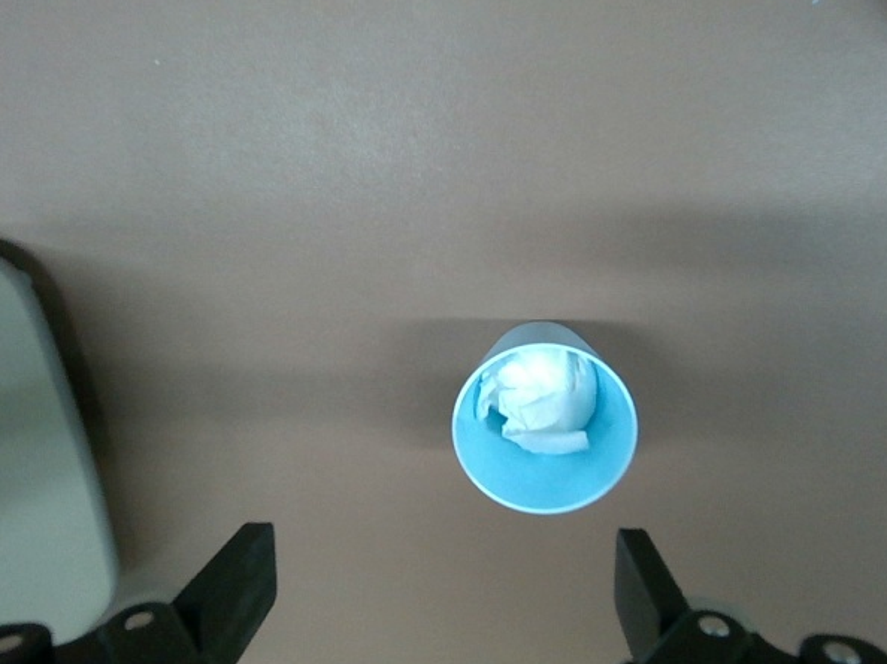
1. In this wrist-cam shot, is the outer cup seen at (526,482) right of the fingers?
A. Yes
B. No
A
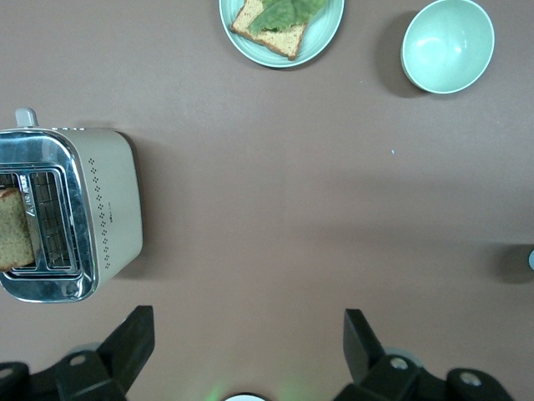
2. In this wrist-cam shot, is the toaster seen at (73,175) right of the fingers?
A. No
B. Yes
A
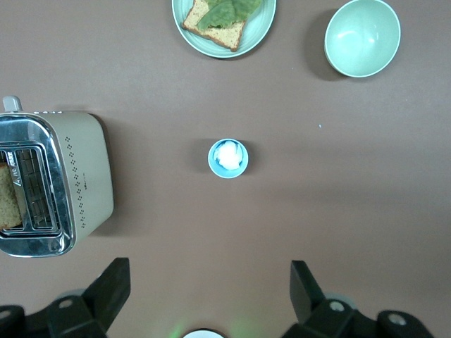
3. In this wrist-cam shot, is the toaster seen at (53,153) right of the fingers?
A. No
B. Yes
A
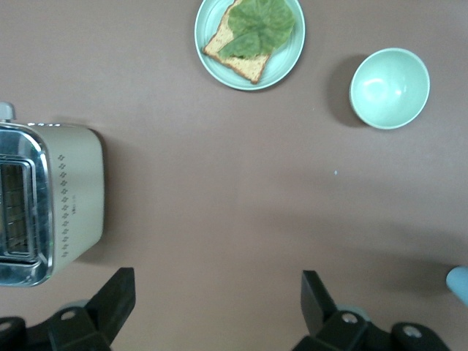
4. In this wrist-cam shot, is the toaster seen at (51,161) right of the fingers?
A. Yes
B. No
B
